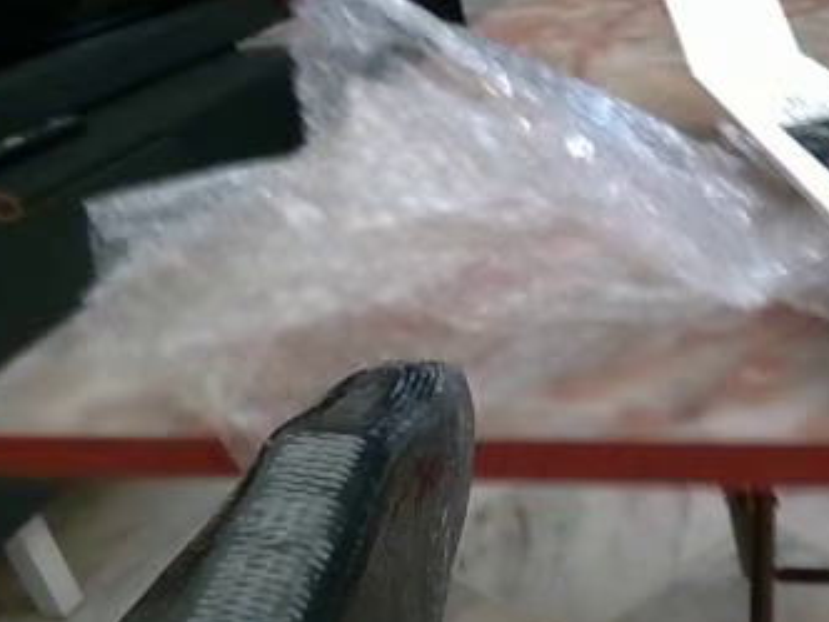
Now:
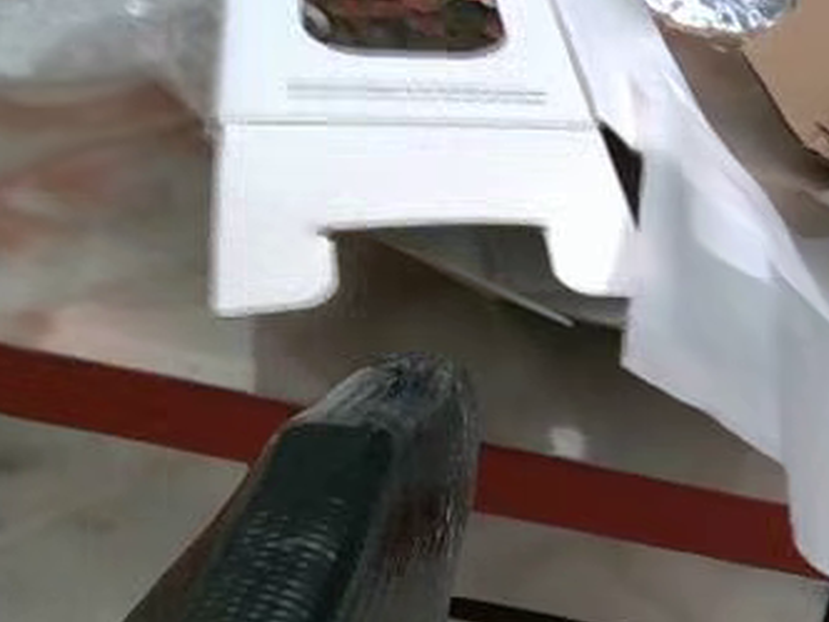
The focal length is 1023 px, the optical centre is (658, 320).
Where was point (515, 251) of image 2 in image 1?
out of view
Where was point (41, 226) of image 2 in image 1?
[772, 387]
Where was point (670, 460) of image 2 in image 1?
out of view
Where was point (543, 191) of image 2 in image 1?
out of view
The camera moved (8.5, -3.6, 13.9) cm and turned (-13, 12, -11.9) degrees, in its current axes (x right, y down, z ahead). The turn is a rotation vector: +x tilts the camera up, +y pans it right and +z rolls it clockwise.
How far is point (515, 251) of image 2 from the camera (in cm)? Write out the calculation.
In image 1: out of view, so can't triangulate
Estimated depth ≈ 17.0 cm
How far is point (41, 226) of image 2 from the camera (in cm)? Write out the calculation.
In image 1: (772, 387)
Lens distortion: small
Without the rotation = (772, 387) rotated by (13, -12, 11.9) degrees = (566, 154)
Disparity in x = 566 - 41 = 525 px
Pixels from centre = 566 - 658 = -92 px
Depth = (focal length · move right - pixels from centre · move ahead) / disparity = (1023 · 8.5 - (-92) · 13.9) / 525 = (8695.5 - (-1278.8)) / 525 = 9974.3 / 525 = 19.0 cm
